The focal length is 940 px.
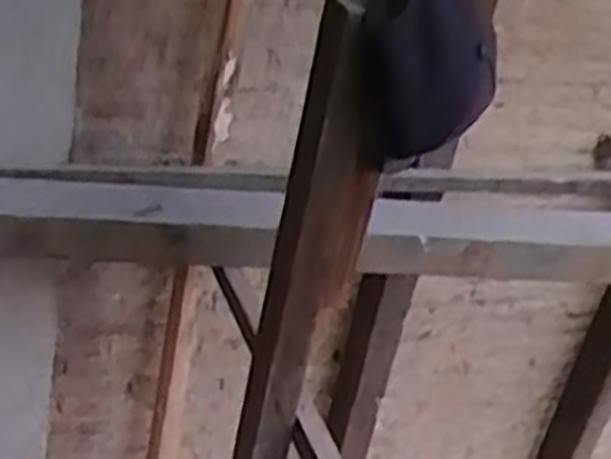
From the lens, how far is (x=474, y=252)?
5.086 feet

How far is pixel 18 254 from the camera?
1.47 metres

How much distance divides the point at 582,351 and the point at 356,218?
1.57 meters

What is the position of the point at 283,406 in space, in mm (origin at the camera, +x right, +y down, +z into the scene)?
(-27, 220, 1173)

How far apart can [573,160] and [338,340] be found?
0.68 m

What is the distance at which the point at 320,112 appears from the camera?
979 mm

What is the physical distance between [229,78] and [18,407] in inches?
30.54

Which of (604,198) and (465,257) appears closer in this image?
(465,257)

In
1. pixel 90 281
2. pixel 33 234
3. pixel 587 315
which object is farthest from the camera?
pixel 587 315

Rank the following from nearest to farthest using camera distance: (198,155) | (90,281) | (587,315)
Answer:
(198,155) < (90,281) < (587,315)

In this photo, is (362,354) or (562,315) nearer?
(362,354)

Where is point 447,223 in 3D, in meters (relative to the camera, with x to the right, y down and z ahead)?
(0.285, -0.013, 1.911)

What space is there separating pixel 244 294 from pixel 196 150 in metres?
0.30

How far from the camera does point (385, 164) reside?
1.01 metres

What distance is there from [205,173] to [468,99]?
2.859ft

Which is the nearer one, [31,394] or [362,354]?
[31,394]

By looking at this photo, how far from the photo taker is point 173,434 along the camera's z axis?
217.9 centimetres

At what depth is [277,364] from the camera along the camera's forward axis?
1147 mm

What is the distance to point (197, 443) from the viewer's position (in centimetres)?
221.0

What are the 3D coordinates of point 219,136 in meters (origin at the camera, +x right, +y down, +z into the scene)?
(-0.158, -0.169, 1.702)

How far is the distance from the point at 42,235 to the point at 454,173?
0.82 metres

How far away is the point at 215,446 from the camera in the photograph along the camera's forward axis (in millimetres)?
2236

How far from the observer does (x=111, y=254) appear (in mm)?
1489
